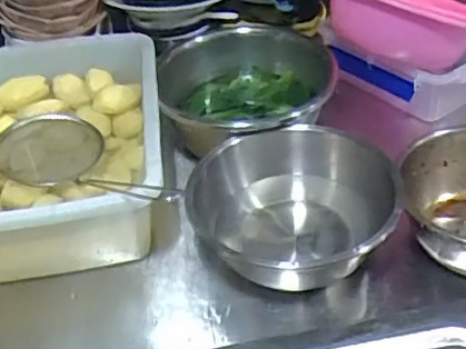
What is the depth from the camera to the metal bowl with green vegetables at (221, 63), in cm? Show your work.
Opposite edges: (161, 110), (333, 56)
Actual size parallel to the image plane ~ 25.6 cm
Size in the image = sqrt((333 - 161)**2 + (110 - 56)**2) = 180 px
Focal length ~ 640 px
Distance = focal length * actual size / size in the image = 640 * 25.6 / 180 = 91.0 cm
